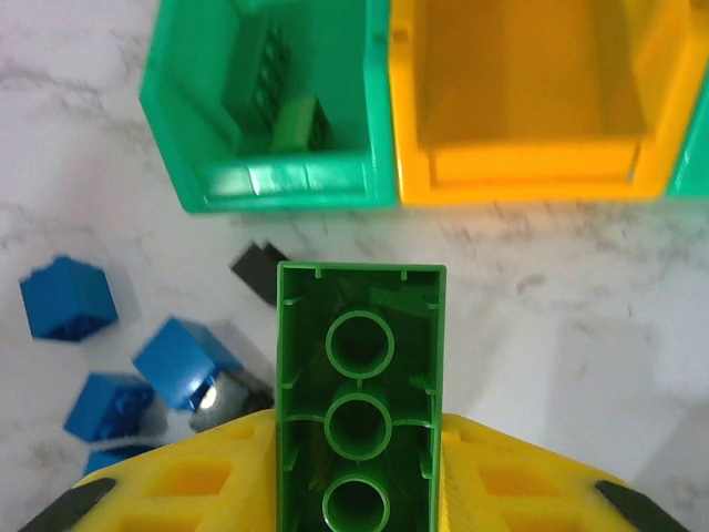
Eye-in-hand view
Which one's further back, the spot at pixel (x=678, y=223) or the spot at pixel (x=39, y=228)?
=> It would be the spot at pixel (x=39, y=228).
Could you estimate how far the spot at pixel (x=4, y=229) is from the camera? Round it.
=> Its depth is about 30 cm.
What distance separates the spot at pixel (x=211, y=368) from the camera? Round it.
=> 21 cm, roughly.
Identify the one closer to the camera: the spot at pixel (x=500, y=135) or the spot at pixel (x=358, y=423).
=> The spot at pixel (x=358, y=423), by the look of it.
